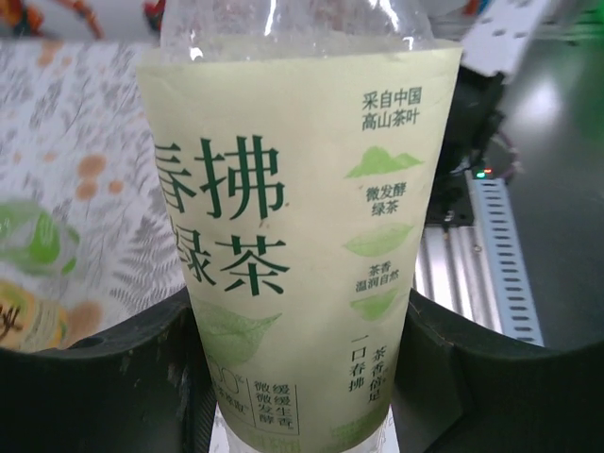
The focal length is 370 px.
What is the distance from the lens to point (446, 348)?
2.82 inches

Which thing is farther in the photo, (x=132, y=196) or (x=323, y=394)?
(x=132, y=196)

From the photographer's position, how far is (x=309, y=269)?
2.66 inches

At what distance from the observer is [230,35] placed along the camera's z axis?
0.061 m

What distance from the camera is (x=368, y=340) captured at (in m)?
0.083

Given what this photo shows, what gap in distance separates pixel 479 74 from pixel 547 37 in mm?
394

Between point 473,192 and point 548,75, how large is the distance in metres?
0.272

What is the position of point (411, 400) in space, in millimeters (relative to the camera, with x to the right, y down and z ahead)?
(29, 45, 94)

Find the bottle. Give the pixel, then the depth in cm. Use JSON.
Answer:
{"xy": [302, 236], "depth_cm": 6.4}

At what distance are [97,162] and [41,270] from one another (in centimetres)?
18.3

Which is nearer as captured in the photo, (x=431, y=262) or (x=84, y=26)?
(x=431, y=262)

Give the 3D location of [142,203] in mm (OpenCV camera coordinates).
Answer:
(-204, -31, 481)

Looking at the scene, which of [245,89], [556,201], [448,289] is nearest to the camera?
[245,89]

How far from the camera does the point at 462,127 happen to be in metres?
0.369

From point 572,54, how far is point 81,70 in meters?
0.801

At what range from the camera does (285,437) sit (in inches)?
3.62

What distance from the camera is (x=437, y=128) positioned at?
66 mm

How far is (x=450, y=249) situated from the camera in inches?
17.41
